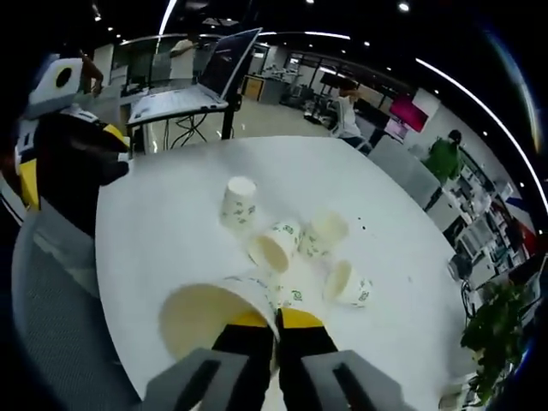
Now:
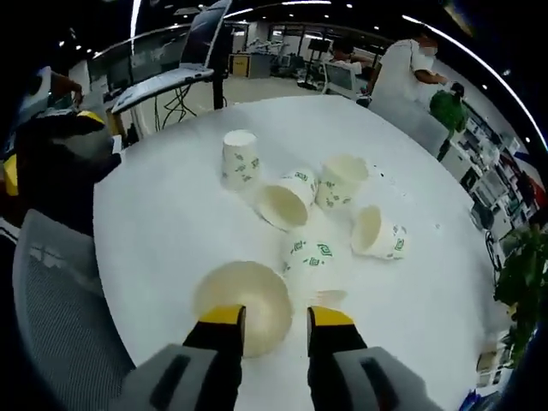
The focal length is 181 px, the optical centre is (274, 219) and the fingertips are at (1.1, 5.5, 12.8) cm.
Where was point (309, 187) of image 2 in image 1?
[293, 240]
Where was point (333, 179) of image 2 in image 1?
[315, 235]
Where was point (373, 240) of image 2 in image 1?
[340, 291]
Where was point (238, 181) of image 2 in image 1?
[234, 222]
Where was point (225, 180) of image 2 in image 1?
[223, 217]
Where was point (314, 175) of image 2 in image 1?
[300, 229]
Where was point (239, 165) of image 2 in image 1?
[237, 209]
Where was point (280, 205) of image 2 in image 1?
[266, 252]
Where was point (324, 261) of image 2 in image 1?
[295, 305]
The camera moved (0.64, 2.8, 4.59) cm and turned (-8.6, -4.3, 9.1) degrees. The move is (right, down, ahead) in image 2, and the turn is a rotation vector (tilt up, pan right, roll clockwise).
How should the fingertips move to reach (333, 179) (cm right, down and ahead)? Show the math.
In image 1: (315, 235)
Lens distortion: too large to triangulate
Depth: about 23.9 cm
Right of the camera: about 8.2 cm
Down from the camera: about -5.6 cm
From the fingertips = (right, down, depth) - fingertips = (8.2, -5.6, 23.9) - (1.1, 5.5, 12.8) = (7.1, -11.1, 11.1) cm
Would the fingertips close on that exact spot? no
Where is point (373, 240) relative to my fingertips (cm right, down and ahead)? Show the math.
In image 1: (340, 291)
Lens distortion: too large to triangulate
Depth: about 20.8 cm
Right of the camera: about 12.8 cm
Down from the camera: about 2.7 cm
From the fingertips = (right, down, depth) - fingertips = (12.8, 2.7, 20.8) - (1.1, 5.5, 12.8) = (11.7, -2.8, 8.0) cm
Would the fingertips close on that exact spot? no
